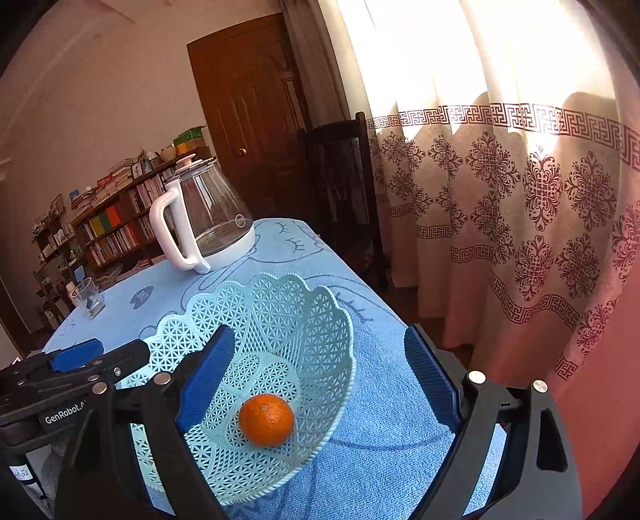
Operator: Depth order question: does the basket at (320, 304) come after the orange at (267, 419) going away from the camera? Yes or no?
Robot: Yes
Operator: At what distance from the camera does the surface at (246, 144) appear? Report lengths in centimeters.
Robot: 174.6
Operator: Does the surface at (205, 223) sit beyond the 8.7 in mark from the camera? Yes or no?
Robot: Yes
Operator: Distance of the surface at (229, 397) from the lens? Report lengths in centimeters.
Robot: 18.7
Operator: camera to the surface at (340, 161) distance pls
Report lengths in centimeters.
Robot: 117.1
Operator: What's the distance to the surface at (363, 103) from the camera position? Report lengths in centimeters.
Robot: 99.0
